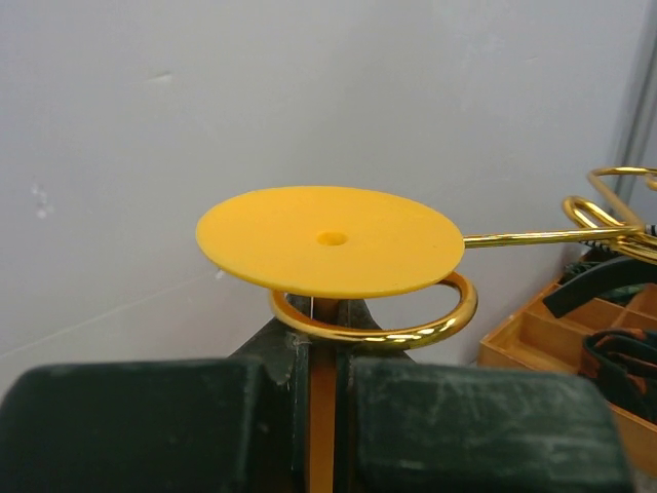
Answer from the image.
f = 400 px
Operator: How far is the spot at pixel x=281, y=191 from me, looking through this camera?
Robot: I'd estimate 0.148 meters.
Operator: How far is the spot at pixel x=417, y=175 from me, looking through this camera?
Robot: I'd estimate 0.314 meters.
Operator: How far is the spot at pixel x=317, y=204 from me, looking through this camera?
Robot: I'd estimate 0.139 meters.
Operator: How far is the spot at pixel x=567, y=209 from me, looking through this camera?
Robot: I'd estimate 0.155 meters.
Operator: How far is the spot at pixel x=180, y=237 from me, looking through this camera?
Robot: I'd estimate 0.201 meters.
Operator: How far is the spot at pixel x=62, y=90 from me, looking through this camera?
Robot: I'd estimate 0.153 meters.
